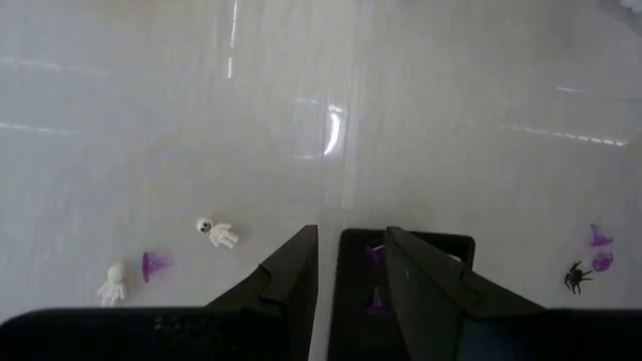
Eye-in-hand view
Query: Q: in the end effector's frame, how should the end effector translate to align with the black spider?
Result: right 26 cm, down 16 cm
Query: Along the approach axis only, how far from the fingertips to the black spider?
Result: 20 cm
Query: How far do the arm's fingertips sit from the purple witch hat seen at <154, 264>?
Result: 22 cm
